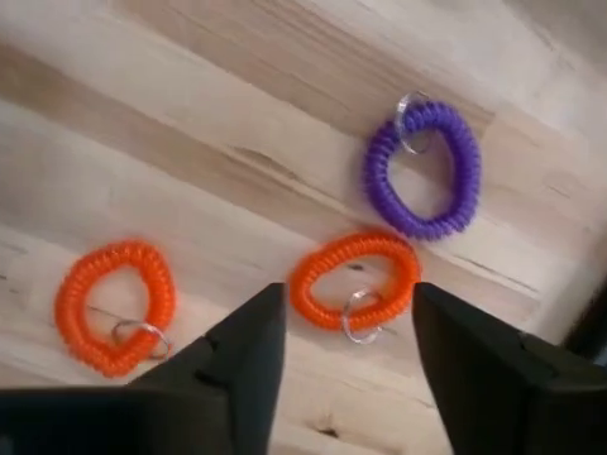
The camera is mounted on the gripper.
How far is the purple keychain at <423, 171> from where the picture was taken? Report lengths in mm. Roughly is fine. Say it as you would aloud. One hundred seventy-two millimetres.
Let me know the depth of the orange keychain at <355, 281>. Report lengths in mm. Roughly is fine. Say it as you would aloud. One hundred eighty-three millimetres.
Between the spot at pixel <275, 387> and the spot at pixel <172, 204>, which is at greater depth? The spot at pixel <172, 204>.
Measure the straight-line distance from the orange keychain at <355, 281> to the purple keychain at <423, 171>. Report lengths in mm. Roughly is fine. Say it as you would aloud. Fifty-five millimetres.
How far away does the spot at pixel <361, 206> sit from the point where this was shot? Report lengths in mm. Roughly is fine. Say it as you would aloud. One hundred seventy-two millimetres.
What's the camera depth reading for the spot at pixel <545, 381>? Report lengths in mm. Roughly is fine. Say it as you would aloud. Fifty-eight millimetres.
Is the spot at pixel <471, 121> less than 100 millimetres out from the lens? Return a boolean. False
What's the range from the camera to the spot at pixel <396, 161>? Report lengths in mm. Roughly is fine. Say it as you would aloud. One hundred sixty-nine millimetres.
